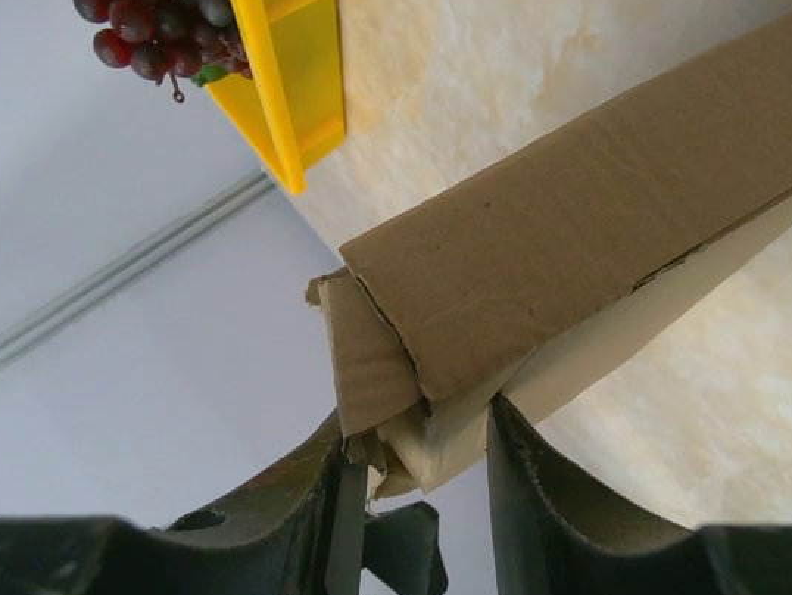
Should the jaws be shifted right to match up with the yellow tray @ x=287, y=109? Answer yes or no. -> No.
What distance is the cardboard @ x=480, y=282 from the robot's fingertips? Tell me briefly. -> About 0.056 meters from the cardboard @ x=480, y=282.
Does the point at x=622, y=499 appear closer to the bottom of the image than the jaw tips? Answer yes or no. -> Yes.
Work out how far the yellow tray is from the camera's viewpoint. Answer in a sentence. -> I'd estimate 0.353 meters.
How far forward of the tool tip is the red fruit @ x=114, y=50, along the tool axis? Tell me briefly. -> About 0.242 meters along the axis.
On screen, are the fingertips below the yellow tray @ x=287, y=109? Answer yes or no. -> Yes.
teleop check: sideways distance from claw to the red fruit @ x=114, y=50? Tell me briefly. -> About 0.182 meters left, I think.
